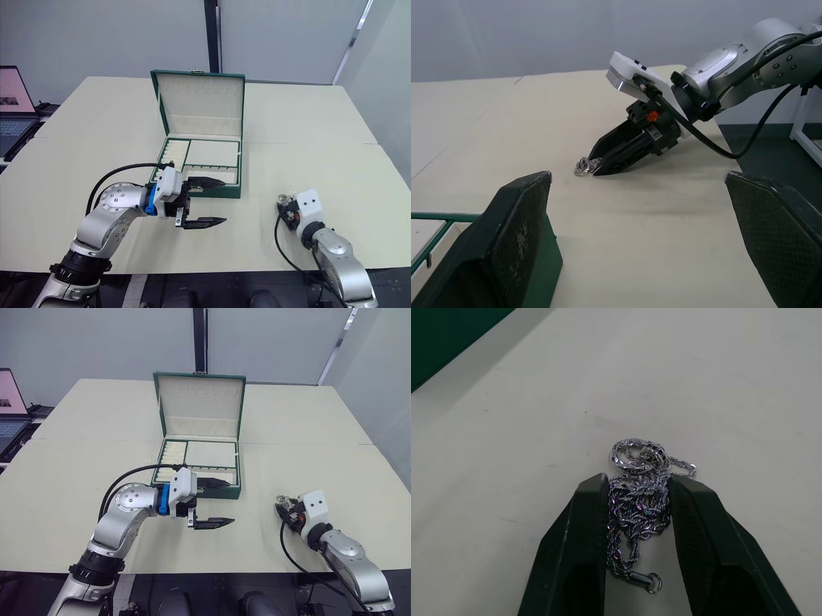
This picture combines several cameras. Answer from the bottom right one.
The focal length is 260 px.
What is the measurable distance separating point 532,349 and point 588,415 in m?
0.062

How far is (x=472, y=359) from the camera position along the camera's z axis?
0.147 meters

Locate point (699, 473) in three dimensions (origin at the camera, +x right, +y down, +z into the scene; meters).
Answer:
(0.035, 0.005, 0.110)

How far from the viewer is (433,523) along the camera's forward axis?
0.097 meters

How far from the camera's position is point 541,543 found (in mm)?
65

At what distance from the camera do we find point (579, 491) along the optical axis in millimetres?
76

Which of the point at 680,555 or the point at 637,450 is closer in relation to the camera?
the point at 680,555

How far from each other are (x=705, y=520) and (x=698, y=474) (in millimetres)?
46

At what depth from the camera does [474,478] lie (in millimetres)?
106

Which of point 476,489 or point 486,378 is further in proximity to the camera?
point 486,378

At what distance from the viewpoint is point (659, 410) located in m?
0.126

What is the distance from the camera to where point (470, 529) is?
95 mm

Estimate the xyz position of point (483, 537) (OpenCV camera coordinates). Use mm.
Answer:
(-48, 28, 94)

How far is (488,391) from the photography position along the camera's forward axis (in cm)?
13.4

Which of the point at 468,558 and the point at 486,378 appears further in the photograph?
the point at 486,378

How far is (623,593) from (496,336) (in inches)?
6.30

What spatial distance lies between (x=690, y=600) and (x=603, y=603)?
0.024m

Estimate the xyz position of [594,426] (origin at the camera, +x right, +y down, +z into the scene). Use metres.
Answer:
(-0.011, -0.017, 0.122)

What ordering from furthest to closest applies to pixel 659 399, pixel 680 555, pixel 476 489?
pixel 659 399
pixel 476 489
pixel 680 555

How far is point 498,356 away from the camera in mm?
148

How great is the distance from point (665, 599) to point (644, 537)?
21 millimetres

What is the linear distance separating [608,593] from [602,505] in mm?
32

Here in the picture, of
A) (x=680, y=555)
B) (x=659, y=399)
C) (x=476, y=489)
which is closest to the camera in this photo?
(x=680, y=555)
